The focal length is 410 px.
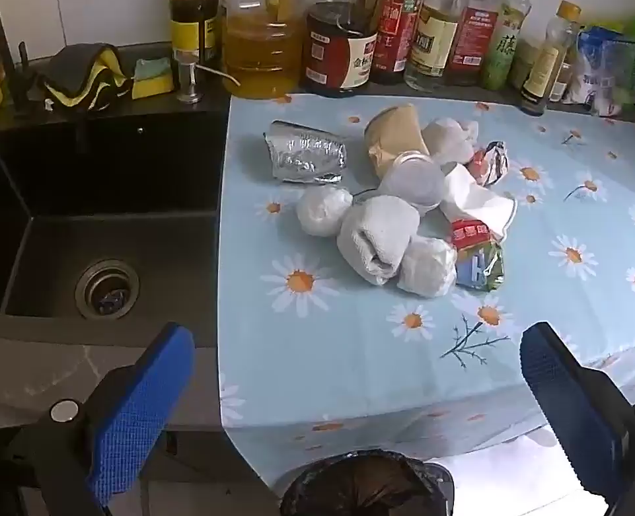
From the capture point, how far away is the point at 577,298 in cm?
36.6

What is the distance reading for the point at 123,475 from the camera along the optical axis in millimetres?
73

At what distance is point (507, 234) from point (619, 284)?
156mm

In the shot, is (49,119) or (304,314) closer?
(304,314)

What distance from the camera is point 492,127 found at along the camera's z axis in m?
0.535

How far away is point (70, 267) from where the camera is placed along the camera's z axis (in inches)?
22.30

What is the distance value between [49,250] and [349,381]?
1.795 ft

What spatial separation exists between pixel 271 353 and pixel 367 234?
0.400ft

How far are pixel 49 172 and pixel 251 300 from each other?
1.460 feet

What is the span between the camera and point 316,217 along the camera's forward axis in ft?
1.165

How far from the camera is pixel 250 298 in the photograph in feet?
1.141

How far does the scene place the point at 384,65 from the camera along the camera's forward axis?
54.6 cm

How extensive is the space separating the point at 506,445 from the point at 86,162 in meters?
1.305

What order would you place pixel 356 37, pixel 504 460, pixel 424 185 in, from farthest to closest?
pixel 504 460 > pixel 356 37 > pixel 424 185

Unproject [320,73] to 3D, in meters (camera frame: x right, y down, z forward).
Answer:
(0.001, -0.249, 0.515)

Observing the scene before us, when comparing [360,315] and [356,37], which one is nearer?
[360,315]

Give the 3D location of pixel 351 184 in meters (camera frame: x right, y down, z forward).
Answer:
(0.037, -0.080, 0.441)

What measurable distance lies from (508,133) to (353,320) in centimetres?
38.9

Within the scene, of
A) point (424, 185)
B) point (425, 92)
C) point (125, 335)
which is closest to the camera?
point (125, 335)

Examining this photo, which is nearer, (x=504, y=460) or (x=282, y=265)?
(x=282, y=265)

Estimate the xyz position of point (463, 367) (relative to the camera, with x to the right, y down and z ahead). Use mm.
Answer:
(121, 95, 322)

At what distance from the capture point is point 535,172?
482 mm

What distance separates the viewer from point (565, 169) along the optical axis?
495mm
